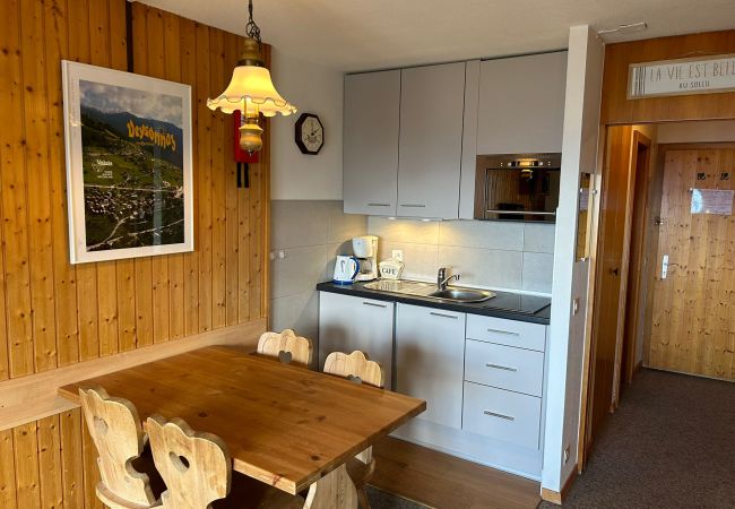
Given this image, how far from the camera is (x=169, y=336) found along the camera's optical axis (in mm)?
2705

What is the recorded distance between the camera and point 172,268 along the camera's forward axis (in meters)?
2.69

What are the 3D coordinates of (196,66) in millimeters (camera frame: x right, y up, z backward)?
(-834, 916, -2719)

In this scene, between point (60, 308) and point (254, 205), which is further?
point (254, 205)

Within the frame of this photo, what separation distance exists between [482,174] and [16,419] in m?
2.60

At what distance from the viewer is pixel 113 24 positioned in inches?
92.6

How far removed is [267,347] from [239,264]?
52 cm

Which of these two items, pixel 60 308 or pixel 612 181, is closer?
pixel 60 308

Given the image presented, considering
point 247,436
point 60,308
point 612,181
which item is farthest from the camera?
point 612,181

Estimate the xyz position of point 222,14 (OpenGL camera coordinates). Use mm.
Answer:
(-665, 1100, -2559)

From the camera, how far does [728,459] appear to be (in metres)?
3.43

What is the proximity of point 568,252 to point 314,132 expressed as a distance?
174cm

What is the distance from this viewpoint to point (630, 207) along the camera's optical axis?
3.92 m

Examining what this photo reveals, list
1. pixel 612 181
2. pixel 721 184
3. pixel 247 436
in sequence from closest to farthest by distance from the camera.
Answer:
pixel 247 436
pixel 612 181
pixel 721 184

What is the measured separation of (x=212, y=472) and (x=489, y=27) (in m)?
2.27

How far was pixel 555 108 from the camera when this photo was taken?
3.04 meters

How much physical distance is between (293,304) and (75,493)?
157cm

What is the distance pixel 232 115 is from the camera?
293cm

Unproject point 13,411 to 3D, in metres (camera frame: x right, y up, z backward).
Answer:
(-1.35, -0.60, -2.13)

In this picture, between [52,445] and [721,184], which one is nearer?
[52,445]

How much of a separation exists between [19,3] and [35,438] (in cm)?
166

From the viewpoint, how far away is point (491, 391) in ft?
10.5

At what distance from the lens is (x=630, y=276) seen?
14.7ft
